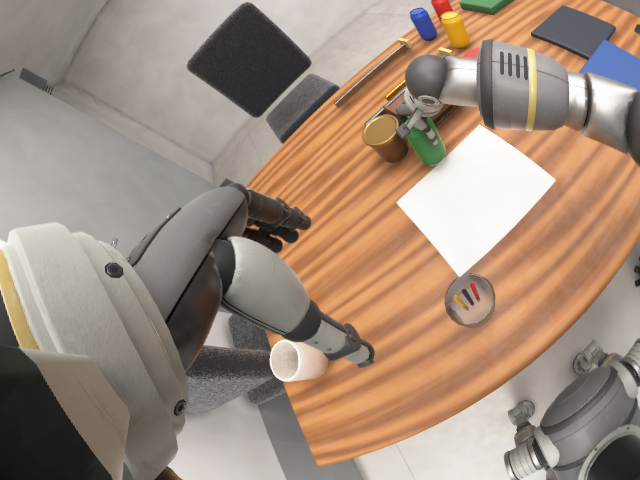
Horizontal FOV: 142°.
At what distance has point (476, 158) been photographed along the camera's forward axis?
459 millimetres

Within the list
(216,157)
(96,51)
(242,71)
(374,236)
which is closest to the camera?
(374,236)

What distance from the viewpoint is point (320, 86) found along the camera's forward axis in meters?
1.345

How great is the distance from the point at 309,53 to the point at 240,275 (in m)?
3.793

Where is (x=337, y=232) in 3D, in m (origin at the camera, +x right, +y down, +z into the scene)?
(0.043, -0.018, 0.633)

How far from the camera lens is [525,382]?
70.9cm

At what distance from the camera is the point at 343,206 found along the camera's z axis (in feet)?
2.130

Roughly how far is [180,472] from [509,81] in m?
1.123

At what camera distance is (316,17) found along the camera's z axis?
2510 millimetres

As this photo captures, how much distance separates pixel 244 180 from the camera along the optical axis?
263.7cm

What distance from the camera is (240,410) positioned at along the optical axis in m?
0.840

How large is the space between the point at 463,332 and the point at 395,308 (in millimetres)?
143

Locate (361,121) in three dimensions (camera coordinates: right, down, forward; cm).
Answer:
(12.6, -35.8, 71.8)

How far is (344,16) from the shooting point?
259.3cm

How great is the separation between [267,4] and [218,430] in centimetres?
388.4

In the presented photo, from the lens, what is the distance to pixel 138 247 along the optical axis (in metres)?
0.063

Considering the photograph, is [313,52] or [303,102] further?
[313,52]

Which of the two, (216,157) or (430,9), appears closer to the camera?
(430,9)

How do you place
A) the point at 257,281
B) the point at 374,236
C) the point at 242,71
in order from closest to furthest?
1. the point at 257,281
2. the point at 374,236
3. the point at 242,71

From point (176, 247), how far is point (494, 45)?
1.119 feet

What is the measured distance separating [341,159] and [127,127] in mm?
3143

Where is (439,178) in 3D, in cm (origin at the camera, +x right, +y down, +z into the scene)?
(25.6, -13.2, 50.3)

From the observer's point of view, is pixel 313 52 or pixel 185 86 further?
pixel 313 52
